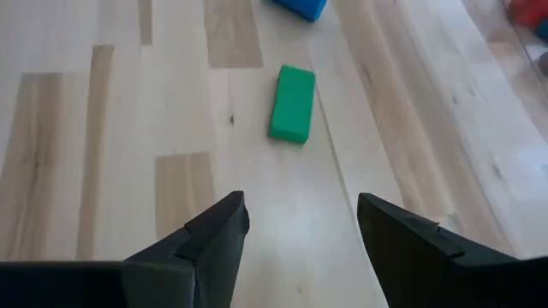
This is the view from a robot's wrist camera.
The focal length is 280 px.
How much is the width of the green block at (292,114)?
2.8 centimeters
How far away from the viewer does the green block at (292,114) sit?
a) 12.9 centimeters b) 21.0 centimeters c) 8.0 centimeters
b
